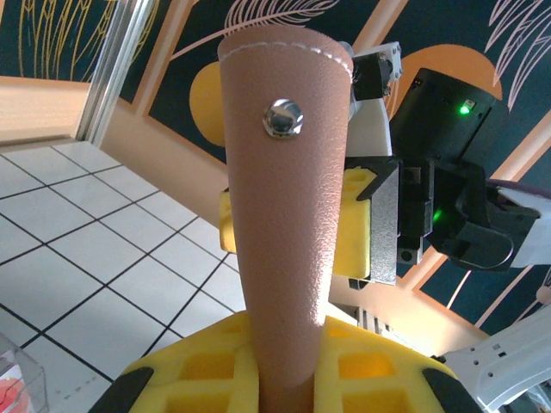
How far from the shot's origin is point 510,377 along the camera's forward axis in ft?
1.233

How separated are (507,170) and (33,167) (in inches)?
32.89

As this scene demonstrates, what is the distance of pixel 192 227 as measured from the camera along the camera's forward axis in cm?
67.5

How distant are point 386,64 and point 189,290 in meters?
0.441

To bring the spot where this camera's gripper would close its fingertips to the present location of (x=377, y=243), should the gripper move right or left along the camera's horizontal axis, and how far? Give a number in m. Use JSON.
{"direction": "right", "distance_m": 0.044}

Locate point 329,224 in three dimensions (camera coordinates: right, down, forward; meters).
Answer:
(0.010, 0.003, 0.065)

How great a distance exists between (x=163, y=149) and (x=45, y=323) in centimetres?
47.2

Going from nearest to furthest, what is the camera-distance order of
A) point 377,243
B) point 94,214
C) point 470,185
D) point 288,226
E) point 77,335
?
point 288,226
point 377,243
point 470,185
point 77,335
point 94,214

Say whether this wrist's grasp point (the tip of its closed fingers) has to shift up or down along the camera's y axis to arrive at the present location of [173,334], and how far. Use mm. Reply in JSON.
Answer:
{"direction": "down", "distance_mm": 131}

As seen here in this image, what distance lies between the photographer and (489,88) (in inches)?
23.12

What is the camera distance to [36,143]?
63.7 centimetres

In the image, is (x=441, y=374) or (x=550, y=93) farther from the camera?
(x=550, y=93)

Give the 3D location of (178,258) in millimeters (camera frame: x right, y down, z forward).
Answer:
(-161, 85, 575)

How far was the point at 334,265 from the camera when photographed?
0.458ft

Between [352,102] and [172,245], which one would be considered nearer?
[352,102]

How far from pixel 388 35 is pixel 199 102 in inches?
15.26

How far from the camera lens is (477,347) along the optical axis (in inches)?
16.33

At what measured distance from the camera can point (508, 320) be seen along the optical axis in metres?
0.702

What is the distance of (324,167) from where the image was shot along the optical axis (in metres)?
0.061

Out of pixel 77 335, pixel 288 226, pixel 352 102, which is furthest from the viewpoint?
pixel 77 335

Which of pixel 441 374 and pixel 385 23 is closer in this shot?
pixel 441 374

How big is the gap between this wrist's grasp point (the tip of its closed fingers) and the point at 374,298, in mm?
712

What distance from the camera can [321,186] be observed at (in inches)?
2.42

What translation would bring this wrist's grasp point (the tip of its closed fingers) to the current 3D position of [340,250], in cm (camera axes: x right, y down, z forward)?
(2.6, -1.7, 4.5)

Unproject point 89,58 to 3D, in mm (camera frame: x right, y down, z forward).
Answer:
(-367, -297, 670)

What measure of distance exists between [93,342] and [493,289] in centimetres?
72.3

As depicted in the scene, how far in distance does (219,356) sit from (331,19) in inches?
26.19
